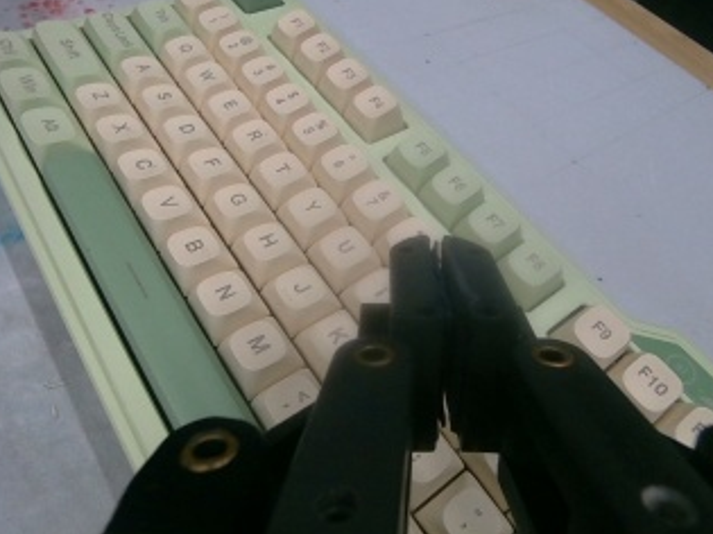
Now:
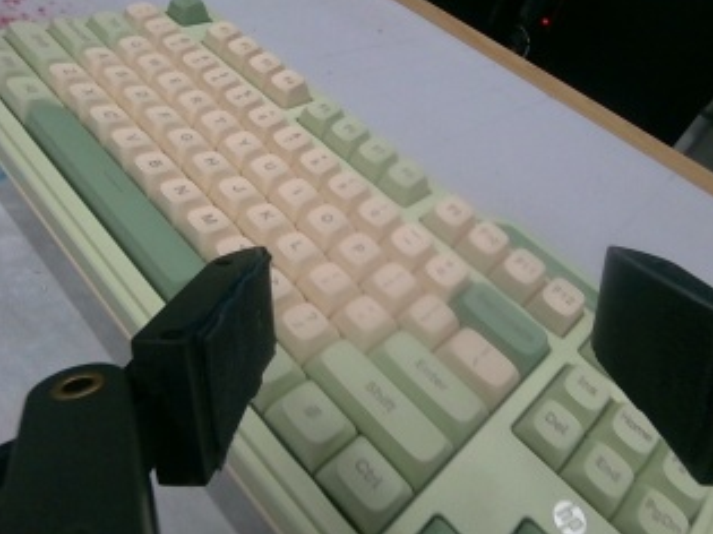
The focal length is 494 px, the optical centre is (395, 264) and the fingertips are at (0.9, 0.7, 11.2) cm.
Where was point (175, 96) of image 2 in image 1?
[228, 130]
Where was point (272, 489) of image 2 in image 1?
out of view
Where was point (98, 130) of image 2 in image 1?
[128, 189]
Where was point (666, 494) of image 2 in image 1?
out of view
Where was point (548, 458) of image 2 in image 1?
out of view
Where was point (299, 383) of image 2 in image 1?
out of view
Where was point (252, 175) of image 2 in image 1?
[321, 262]
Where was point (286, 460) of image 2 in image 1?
out of view
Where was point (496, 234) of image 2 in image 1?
[664, 375]
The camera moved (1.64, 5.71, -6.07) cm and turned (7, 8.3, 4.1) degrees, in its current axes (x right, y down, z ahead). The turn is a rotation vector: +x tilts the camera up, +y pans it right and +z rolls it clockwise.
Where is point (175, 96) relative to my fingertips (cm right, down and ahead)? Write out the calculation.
Same point in image 1: (228, 130)
Lens distortion: small
Corrected for the turn = (228, 130) rotated by (-7, -8.3, -4.1) degrees = (141, 202)
Parallax in y = 202 − 96 = 106 px
Pixels from centre = 202 − 264 = -62 px
Depth = (focal length × move down − pixels from centre × move ahead) / parallax = (494 × 5.71 − (-62) × (-6.07)) / 106 = (2820.74 − 376.34) / 106 = 2444.4 / 106 = 23.1 cm
Right of the camera = (x − centre x) × depth / focal length = (175 − 395) × 23.1 / 494 = -10.3 cm
Down from the camera = (y − centre y) × depth / focal length = (96 − 264) × 23.1 / 494 = -7.9 cm
Offset = (right, down, depth) − fingertips = (-10.3, -7.9, 23.1) − (0.9, 0.7, 11.2) = (-11.2, -8.6, 11.9) cm
Would closing now pinch that exact spot? no
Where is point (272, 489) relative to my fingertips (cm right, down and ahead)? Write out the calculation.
Same point in image 1: out of view, so can't triangulate
Depth by eye ≈ 13.4 cm
Right of the camera = (x − centre x) × depth / focal length = (272 − 395) × 13.4 / 494 = -3.3 cm
Down from the camera = (y − centre y) × depth / focal length = (489 − 264) × 13.4 / 494 = 6.1 cm
Offset = (right, down, depth) − fingertips = (-3.3, 6.1, 13.4) − (0.9, 0.7, 11.2) = (-4.2, 5.4, 2.2) cm
Would closing now pinch that exact spot? no
